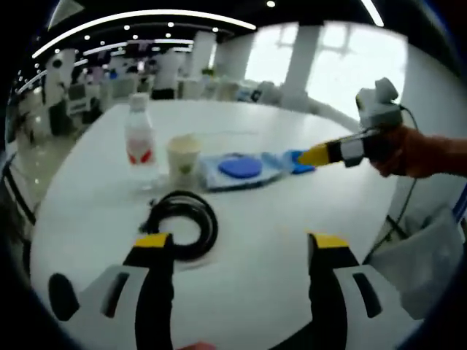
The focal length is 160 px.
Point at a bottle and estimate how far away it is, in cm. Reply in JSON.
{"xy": [140, 134], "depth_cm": 20.0}
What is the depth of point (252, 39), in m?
3.343
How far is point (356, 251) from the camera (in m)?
0.216
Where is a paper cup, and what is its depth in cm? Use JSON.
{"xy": [184, 149], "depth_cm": 26.2}
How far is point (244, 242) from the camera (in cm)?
21.9
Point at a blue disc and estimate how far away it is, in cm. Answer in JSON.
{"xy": [245, 167], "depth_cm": 36.6}
